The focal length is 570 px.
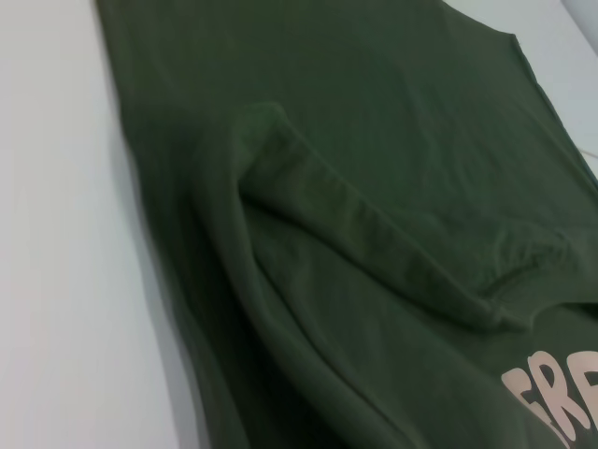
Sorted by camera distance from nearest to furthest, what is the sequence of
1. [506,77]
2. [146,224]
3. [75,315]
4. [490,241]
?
[75,315] → [146,224] → [490,241] → [506,77]

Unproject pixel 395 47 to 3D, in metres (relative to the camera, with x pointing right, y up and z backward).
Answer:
(0.083, 0.145, -0.458)

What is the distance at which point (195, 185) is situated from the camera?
0.246 m

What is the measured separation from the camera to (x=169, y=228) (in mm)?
231

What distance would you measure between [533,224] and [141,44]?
311mm

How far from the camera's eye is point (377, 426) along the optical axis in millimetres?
229

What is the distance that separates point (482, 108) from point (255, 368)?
0.375 m

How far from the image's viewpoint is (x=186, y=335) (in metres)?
0.210

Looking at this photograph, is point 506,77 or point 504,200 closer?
point 504,200

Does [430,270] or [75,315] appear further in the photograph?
[430,270]

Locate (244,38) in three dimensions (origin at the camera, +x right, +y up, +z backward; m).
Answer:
(-0.028, 0.110, -0.332)

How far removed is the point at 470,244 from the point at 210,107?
0.608 feet

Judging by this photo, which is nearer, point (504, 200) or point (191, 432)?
point (191, 432)

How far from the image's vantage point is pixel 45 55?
0.239m

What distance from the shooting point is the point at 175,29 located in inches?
11.81

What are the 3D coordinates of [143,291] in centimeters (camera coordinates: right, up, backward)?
(-5.4, -2.3, -20.9)

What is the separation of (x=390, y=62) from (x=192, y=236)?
10.49 inches

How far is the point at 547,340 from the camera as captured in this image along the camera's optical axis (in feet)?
1.187

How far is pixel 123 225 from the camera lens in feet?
0.717

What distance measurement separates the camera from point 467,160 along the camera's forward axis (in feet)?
1.413

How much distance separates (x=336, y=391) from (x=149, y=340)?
76 mm

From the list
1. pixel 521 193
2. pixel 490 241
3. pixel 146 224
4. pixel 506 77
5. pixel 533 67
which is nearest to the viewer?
pixel 146 224

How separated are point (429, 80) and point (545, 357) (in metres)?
0.233
